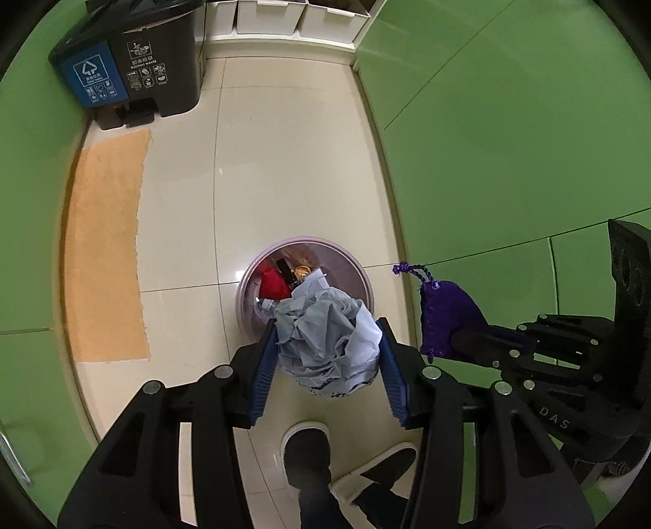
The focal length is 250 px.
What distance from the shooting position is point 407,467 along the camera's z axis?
534 mm

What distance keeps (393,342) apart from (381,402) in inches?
24.34

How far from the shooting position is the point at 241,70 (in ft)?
2.00

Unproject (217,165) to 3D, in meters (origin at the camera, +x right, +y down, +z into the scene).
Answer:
(-0.271, -0.248, 0.551)

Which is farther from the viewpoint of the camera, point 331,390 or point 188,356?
point 188,356

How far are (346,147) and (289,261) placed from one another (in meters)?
0.40

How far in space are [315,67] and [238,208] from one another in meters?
0.61

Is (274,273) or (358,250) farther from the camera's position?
(358,250)

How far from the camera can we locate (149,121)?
1.634 ft

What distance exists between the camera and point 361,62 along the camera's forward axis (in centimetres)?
65.6

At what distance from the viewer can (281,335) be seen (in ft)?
0.34

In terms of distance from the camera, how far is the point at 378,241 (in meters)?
0.65

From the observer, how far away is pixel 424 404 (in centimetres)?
6.5

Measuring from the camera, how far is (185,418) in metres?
0.06

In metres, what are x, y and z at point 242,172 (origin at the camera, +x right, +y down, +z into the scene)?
(-0.204, -0.226, 0.569)

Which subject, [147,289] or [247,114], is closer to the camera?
[147,289]

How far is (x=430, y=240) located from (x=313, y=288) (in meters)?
0.47

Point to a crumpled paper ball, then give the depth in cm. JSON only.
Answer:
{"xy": [328, 332], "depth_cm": 10.1}
